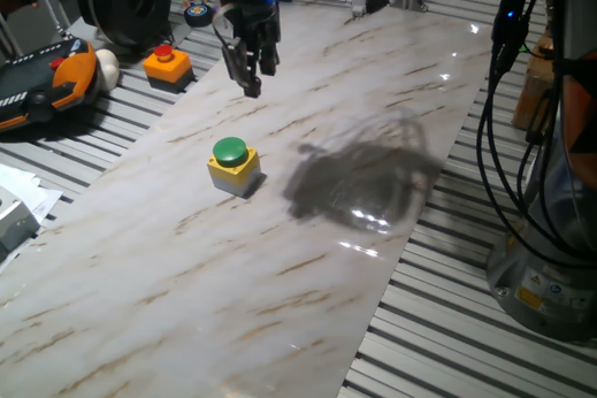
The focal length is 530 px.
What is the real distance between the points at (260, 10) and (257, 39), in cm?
4.9
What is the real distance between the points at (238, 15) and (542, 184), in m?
0.471
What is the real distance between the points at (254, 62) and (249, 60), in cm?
1.0
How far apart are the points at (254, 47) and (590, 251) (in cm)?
53.0
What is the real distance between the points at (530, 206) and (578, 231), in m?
0.072
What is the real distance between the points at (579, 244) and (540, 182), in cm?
9.8
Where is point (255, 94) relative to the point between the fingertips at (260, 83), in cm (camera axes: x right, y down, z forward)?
-0.3, 2.4, -3.2
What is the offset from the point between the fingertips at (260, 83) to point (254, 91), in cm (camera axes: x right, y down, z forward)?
-0.4, 2.0, -3.8
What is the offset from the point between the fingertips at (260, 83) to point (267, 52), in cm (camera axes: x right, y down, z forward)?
1.2, -4.8, -0.5
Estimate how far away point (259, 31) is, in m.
0.776
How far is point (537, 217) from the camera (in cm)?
70.3
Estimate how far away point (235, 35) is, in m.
0.746
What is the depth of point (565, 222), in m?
0.675
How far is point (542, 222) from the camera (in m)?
0.697
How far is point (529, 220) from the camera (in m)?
0.718
